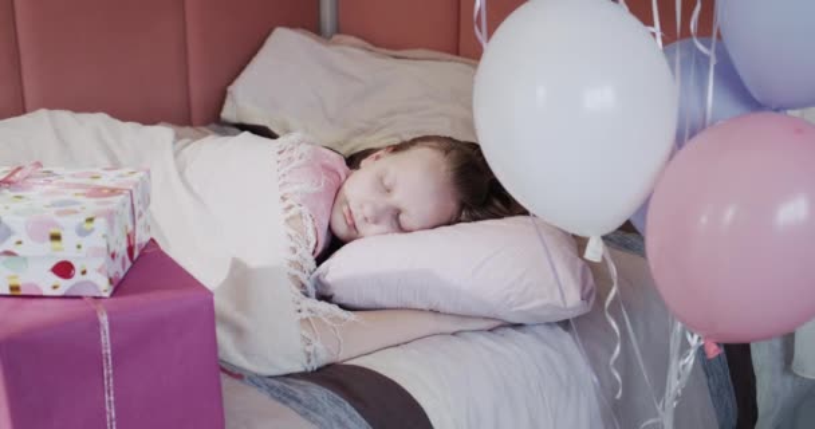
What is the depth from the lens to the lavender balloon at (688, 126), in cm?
107.0
